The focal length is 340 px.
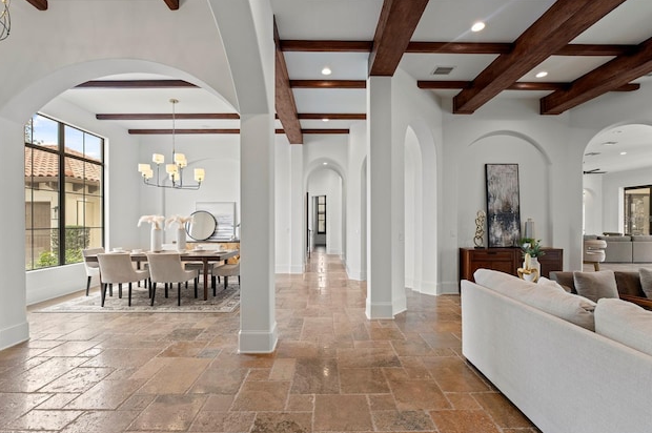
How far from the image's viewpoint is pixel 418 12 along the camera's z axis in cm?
294

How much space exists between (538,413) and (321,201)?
1285 centimetres

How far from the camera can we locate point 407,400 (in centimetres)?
230

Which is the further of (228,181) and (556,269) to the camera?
(228,181)

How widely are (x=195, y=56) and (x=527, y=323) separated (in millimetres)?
3550

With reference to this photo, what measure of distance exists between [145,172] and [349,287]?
4.20 meters

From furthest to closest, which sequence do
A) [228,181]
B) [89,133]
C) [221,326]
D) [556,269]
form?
[228,181]
[89,133]
[556,269]
[221,326]

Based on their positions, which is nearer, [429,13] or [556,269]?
[429,13]

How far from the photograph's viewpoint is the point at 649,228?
467 inches

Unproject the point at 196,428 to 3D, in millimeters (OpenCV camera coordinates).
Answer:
(-770, 1256, 2007)

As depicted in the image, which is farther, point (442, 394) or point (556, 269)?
point (556, 269)

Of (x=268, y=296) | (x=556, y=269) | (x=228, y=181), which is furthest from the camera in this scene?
(x=228, y=181)

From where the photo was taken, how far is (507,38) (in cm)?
386

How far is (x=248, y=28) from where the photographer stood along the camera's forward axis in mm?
2537

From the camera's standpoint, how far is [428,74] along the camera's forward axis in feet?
15.9

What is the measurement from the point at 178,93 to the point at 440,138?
172 inches

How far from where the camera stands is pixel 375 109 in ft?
14.1

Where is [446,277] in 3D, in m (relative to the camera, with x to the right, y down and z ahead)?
(2.03, 1.04, 5.76)

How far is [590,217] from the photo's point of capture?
13127 mm

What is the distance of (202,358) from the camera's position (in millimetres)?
3012

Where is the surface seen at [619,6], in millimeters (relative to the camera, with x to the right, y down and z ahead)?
(2802, -1999, 3281)

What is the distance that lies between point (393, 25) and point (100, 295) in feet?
19.3

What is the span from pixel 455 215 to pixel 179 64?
4622 millimetres
